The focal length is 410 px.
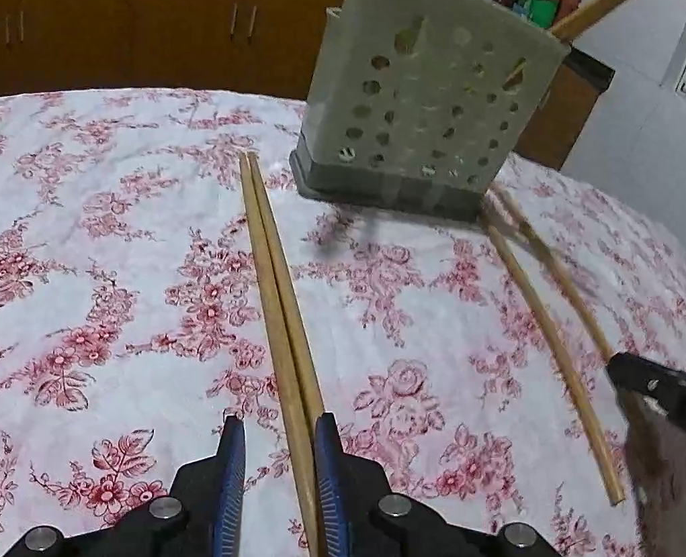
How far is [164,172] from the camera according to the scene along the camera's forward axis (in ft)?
0.72

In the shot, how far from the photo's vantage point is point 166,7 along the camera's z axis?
997 mm

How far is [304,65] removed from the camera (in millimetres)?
1268

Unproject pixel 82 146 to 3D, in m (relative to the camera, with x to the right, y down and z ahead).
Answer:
(-0.163, -0.091, 0.220)

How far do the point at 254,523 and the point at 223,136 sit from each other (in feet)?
0.80

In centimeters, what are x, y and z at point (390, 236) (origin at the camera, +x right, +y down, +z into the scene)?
(2.7, -2.4, 23.6)

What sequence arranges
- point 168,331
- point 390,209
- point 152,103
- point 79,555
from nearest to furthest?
point 79,555, point 168,331, point 390,209, point 152,103

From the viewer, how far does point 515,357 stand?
0.646 feet

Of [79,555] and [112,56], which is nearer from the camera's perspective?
[79,555]

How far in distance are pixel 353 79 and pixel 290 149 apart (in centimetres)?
9.8

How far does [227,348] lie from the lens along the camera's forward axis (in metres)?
0.15

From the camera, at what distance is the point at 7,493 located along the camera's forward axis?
0.08 m

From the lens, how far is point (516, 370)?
7.51 inches

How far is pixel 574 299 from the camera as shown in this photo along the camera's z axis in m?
0.26

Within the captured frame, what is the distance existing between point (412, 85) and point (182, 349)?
0.563 ft

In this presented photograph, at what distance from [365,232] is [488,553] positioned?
0.19 m

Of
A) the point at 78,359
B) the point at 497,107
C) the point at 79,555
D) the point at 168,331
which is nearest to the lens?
the point at 79,555

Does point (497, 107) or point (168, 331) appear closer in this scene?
point (168, 331)

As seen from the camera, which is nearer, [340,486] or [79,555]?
[79,555]

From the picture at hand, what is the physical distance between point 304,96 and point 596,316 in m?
1.32

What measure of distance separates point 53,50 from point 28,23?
14.3 centimetres

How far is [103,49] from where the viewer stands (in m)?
1.02

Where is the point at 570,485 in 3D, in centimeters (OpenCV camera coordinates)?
(10.8, 8.8, 15.1)
